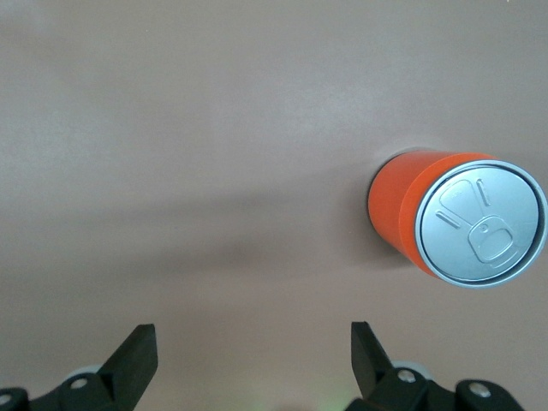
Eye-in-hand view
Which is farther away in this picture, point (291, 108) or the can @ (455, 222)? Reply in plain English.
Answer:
Looking at point (291, 108) and the can @ (455, 222), the one further back is point (291, 108).
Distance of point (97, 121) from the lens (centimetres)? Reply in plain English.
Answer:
In this image, the depth of point (97, 121) is roughly 59.0 cm.
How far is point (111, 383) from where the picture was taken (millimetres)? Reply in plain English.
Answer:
Point (111, 383) sits 117 mm from the camera.
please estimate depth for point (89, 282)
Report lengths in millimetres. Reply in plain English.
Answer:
Point (89, 282) has a depth from the camera of 652 mm.
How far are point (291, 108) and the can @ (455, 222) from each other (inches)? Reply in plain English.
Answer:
The vector from point (291, 108) to the can @ (455, 222) has a length of 12.6 in.
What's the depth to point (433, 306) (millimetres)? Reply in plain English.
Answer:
Point (433, 306) appears at a camera distance of 643 mm.
